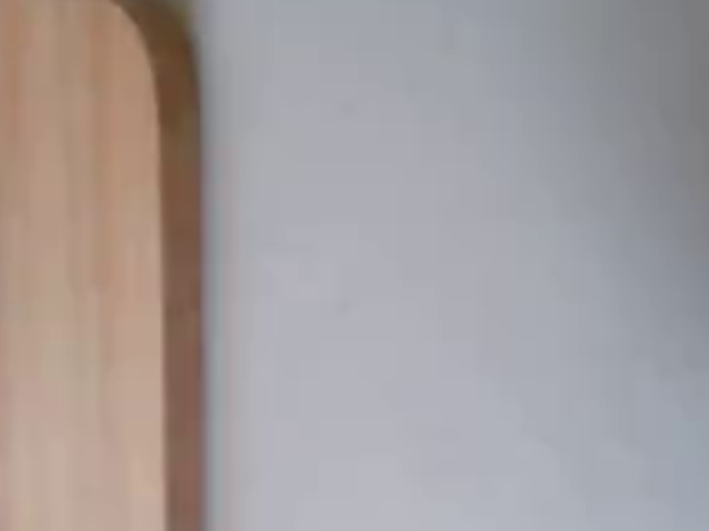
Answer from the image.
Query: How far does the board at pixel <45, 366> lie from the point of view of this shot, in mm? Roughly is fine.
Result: 163
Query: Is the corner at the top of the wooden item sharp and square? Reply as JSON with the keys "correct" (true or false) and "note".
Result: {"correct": false, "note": "The corner at the top of the wooden item is rounded, not sharp and square."}
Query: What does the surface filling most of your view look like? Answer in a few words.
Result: A plain, pale grey surface.
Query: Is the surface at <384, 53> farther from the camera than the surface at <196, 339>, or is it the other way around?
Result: surface at <196, 339>
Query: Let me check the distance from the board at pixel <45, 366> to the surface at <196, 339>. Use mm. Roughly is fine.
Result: 36
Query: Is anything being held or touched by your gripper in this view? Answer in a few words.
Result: Nothing that can be seen.
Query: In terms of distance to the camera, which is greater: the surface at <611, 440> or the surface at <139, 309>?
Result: surface at <139, 309>
